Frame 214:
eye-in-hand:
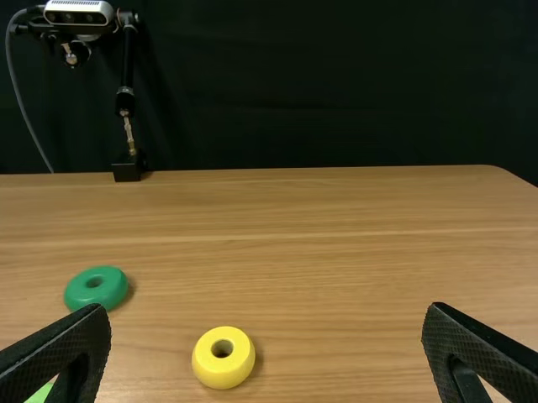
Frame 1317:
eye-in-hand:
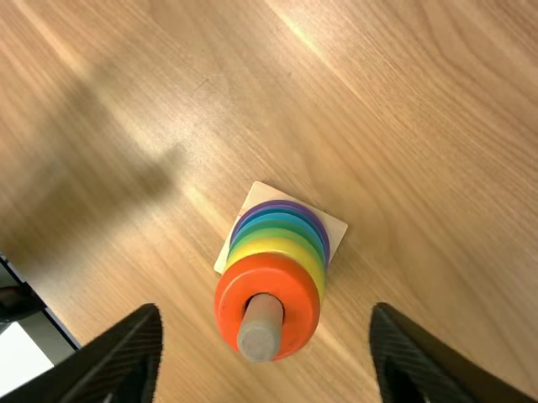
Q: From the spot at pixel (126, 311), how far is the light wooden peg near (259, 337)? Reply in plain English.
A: In the real scene, the spot at pixel (126, 311) and the light wooden peg near (259, 337) are separated by 0.219 meters, point to point.
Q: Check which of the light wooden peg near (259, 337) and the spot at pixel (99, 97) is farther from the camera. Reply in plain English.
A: Ranking the light wooden peg near (259, 337) and the spot at pixel (99, 97) by depth, the farther comes out as the spot at pixel (99, 97).
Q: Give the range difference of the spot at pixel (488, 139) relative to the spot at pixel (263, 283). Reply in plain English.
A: Taking the spot at pixel (263, 283) as the reference, the spot at pixel (488, 139) is farther away by 0.112 meters.
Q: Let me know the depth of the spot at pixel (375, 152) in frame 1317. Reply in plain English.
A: Along the camera's viewing axis, the spot at pixel (375, 152) in frame 1317 is 0.276 meters out.
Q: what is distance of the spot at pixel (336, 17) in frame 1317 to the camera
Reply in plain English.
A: Seen from the camera, the spot at pixel (336, 17) in frame 1317 lies at a depth of 0.274 meters.
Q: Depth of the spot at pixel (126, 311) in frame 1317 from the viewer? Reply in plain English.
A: In camera coordinates, the spot at pixel (126, 311) in frame 1317 has a depth of 0.302 meters.
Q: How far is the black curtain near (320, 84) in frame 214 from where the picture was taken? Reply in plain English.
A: The black curtain near (320, 84) in frame 214 sits 0.670 meters from the camera.
